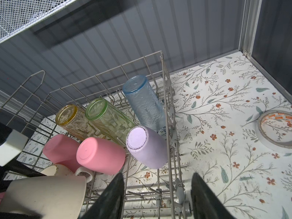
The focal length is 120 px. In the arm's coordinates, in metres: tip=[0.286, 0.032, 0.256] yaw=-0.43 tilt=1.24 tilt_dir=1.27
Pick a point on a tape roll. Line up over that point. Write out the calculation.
Tape roll: at (284, 132)
Going straight down, the gripper lands at: (194, 212)
Error right in the image ≈ 0.236 m
Error up in the image ≈ 0.130 m
Image right, in the arm's axes = (cos(yaw), sin(yaw)) = (cos(-0.43), sin(-0.43)) = (0.909, -0.417)
Image up, in the arm's axes = (-sin(yaw), cos(yaw)) = (0.417, 0.909)
Move = error right × image right + error up × image up = 0.236 × (0.909, -0.417) + 0.130 × (0.417, 0.909) = (0.269, 0.020) m
Target = tip + move = (0.286, 0.032) + (0.269, 0.020) = (0.555, 0.052) m
Distance to move = √(0.269² + 0.020²) = 0.270 m
Already lined up (within 0.02 m)? 0.270 ≥ 0.02, so no
